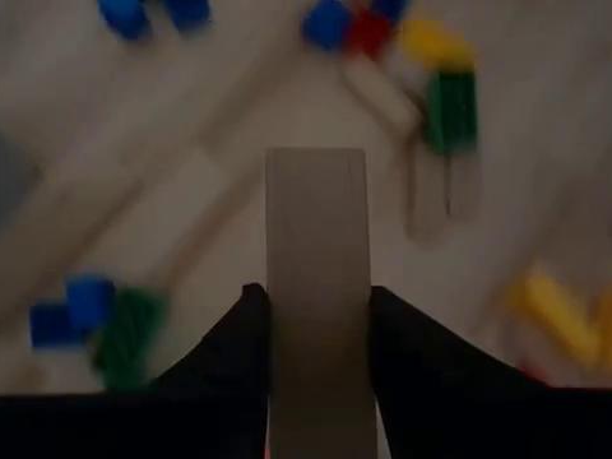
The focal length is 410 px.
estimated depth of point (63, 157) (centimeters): 31.9
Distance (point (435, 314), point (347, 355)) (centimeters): 25.2
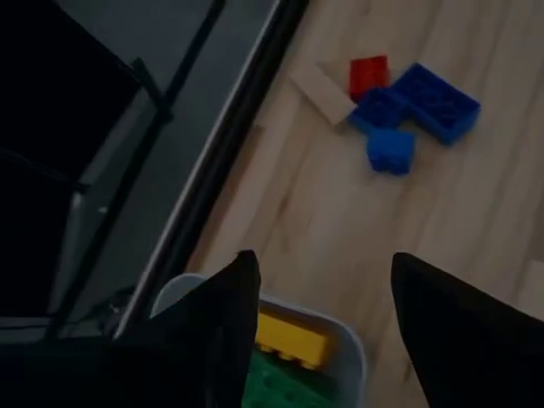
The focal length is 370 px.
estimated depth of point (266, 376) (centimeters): 23.1
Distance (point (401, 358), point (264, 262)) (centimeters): 12.8
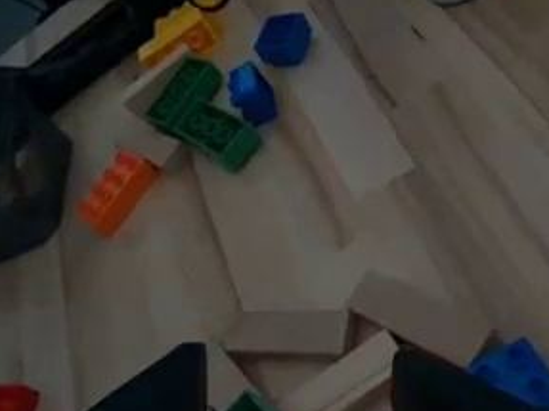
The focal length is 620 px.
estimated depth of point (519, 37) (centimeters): 39.7
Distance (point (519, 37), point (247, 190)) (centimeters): 19.7
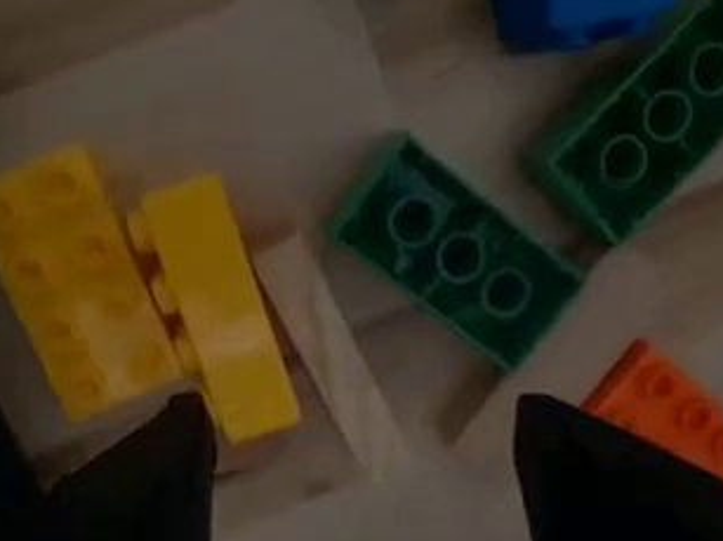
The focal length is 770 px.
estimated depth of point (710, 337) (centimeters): 24.5
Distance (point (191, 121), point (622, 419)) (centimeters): 14.6
